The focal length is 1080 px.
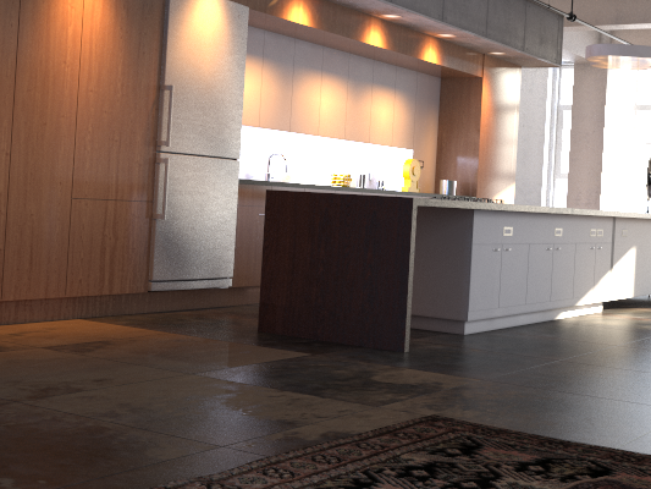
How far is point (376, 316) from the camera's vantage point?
22.5 ft

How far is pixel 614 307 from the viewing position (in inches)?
427

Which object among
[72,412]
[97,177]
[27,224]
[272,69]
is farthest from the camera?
[272,69]

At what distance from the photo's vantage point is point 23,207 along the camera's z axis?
700 cm

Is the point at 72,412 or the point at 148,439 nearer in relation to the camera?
the point at 148,439

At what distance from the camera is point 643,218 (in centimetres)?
1099

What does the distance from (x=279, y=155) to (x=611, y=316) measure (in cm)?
341

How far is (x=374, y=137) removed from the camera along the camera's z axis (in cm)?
1160

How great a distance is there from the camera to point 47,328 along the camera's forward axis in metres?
6.96

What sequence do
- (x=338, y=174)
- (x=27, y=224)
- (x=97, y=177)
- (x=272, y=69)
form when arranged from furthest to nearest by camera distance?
(x=338, y=174), (x=272, y=69), (x=97, y=177), (x=27, y=224)

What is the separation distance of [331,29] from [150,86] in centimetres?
246

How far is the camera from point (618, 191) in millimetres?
19828

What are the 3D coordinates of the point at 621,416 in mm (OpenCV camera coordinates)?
(1363, 789, 5000)

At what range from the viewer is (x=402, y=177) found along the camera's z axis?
40.7 ft

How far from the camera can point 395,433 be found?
4.30 metres

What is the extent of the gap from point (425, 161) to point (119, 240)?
560 centimetres

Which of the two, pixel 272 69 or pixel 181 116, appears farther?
pixel 272 69

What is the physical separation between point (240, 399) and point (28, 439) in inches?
46.8

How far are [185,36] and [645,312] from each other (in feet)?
17.4

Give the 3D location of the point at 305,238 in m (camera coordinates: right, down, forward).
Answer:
(-0.13, -0.04, 7.15)

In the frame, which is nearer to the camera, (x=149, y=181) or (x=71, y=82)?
(x=71, y=82)

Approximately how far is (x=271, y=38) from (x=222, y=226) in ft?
7.34

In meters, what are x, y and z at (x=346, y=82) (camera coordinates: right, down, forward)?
(0.21, -1.67, 11.05)
